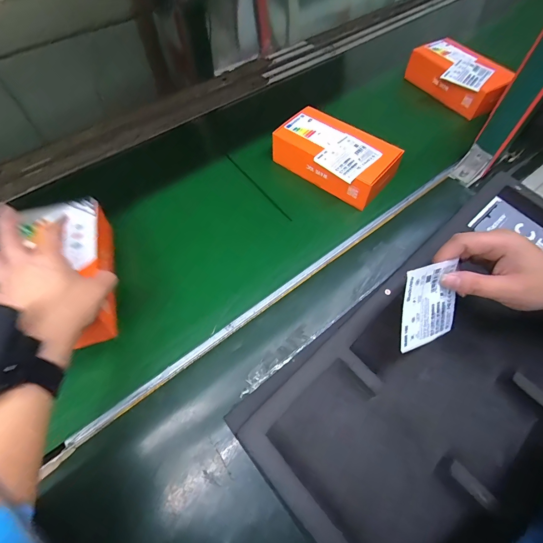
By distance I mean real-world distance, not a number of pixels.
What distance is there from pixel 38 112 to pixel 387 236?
1.619m

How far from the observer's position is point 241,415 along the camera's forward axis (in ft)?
1.059

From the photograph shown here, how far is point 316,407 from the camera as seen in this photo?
1.030 ft

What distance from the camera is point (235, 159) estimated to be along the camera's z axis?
1.886 ft

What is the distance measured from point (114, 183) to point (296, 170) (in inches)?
30.82

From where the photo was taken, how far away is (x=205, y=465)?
1.080 ft

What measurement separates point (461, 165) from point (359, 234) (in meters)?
0.220

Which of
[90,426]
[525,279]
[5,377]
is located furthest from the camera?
[90,426]

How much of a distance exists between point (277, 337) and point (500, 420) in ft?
0.804

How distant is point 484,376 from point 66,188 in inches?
44.40

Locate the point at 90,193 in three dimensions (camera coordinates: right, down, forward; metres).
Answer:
(-0.586, -0.254, 1.014)

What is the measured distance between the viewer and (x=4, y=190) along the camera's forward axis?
545mm

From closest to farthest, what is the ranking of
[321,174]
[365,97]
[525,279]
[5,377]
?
[5,377], [525,279], [321,174], [365,97]

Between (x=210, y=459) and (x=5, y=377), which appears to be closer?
(x=5, y=377)

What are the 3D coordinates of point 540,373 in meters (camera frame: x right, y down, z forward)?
(0.286, 0.108, 0.332)

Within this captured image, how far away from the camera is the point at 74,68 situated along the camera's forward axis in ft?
6.137

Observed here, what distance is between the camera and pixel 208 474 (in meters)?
0.326

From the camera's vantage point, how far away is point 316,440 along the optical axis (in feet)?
1.002

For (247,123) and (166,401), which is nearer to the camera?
(166,401)

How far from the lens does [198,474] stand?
32.5cm

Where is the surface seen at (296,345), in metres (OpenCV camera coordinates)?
(0.031, 0.093, 0.391)

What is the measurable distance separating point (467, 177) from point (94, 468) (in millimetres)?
651

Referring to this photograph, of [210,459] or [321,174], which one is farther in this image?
[321,174]
